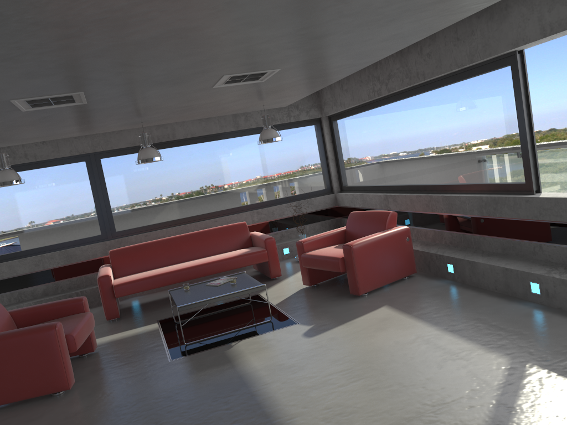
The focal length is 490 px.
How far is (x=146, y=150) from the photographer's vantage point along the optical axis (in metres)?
6.78

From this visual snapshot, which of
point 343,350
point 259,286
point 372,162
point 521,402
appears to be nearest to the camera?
point 521,402

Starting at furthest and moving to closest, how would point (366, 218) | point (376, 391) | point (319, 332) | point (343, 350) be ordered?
point (366, 218) > point (319, 332) > point (343, 350) > point (376, 391)

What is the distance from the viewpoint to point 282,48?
3856 mm

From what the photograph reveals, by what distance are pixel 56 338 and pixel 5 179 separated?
8.92ft

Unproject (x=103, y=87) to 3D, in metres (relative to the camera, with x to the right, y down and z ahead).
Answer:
(-1.51, -1.05, 4.13)

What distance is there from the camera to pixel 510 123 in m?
5.34

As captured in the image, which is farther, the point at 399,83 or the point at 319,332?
the point at 399,83

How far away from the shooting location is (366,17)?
3.38 meters

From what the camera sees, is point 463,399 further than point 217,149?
No

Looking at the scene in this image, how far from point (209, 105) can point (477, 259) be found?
12.4ft

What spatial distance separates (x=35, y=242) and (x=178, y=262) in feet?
7.99

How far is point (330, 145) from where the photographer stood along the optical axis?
31.1 feet

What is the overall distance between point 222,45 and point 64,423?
3.22 meters

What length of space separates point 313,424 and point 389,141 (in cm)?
528

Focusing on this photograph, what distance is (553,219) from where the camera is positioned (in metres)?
4.84

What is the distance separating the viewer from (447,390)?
3.43 meters

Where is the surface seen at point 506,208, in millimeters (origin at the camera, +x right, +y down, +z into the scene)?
(2453, -40, 5390)

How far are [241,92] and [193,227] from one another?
11.7ft

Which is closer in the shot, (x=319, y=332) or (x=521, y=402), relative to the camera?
(x=521, y=402)

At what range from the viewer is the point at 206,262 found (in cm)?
715

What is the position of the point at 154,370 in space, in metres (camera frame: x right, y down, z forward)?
(-1.25, 1.53, 4.76)

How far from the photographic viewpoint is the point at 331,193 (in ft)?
31.5
